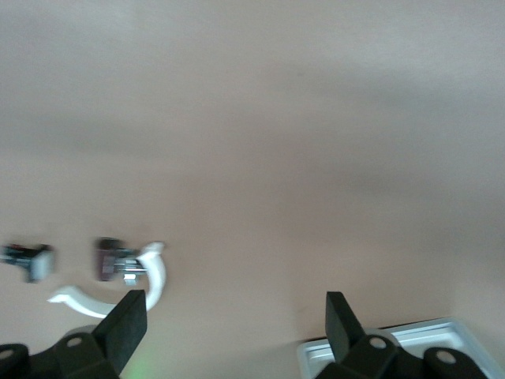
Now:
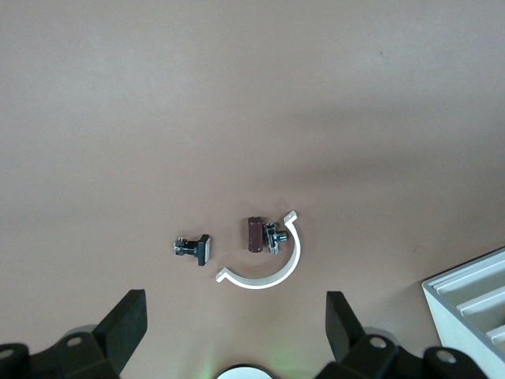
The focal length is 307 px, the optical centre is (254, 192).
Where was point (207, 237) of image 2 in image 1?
[46, 249]
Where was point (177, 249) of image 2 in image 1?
[7, 258]
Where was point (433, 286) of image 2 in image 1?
[311, 351]
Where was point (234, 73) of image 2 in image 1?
[90, 54]
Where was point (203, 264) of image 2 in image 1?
[33, 280]
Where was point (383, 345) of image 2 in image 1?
on the gripper
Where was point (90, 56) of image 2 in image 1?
out of view
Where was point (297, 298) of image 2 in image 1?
[157, 332]
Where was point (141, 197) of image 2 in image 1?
out of view
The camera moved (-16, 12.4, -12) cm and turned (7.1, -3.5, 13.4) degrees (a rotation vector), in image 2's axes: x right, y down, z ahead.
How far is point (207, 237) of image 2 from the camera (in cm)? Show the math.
Same point in image 1: (46, 249)
Lens distortion: small
Corrected for the turn = (46, 249) rotated by (-7.1, 3.5, -13.4) degrees = (88, 332)
Disparity in x = 88 - 207 = -119 px
Pixels from centre = 88 - 254 = -166 px
Depth = (focal length * move right - pixels from centre * move ahead) / disparity = (307 * (-16) - (-166) * (-12)) / (-119) = (-4912 - 1992) / (-119) = -6904 / (-119) = 58.0 cm
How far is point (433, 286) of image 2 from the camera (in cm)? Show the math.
Same point in image 1: (311, 351)
Lens distortion: small
Corrected for the turn = (311, 351) rotated by (-7.1, 3.5, -13.4) degrees = (379, 384)
Disparity in y = 384 - 286 = 98 px
Pixels from centre = 384 - 192 = 192 px
Depth = (focal length * move down - pixels from centre * move ahead) / disparity = (307 * 12.4 - 192 * (-12)) / 98 = (3806.8 - (-2304)) / 98 = 6110.8 / 98 = 62.4 cm
